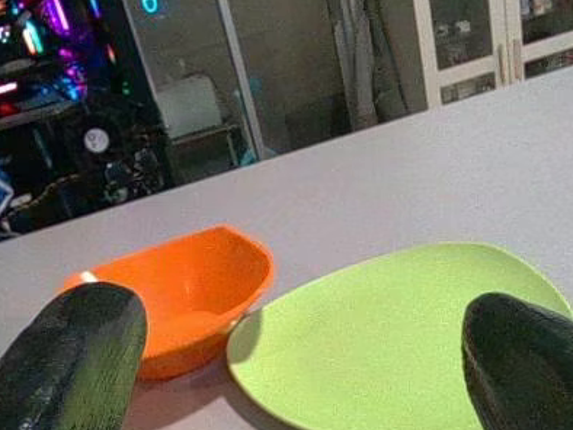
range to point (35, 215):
1.033 m
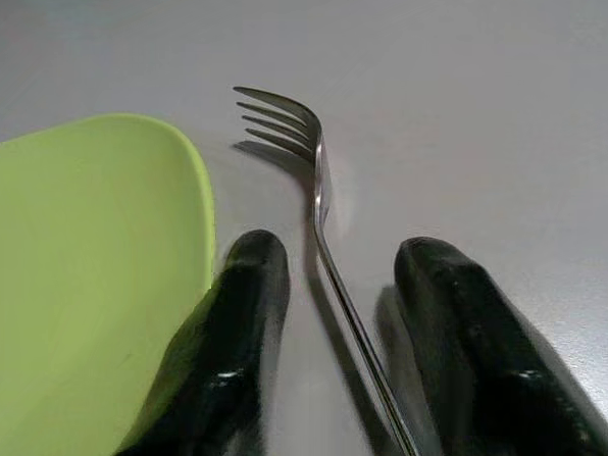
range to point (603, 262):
0.100 m
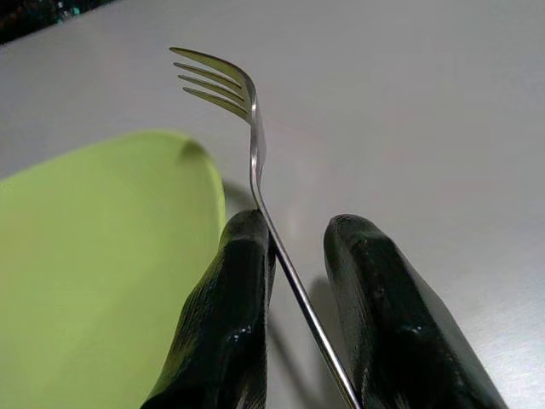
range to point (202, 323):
0.062 m
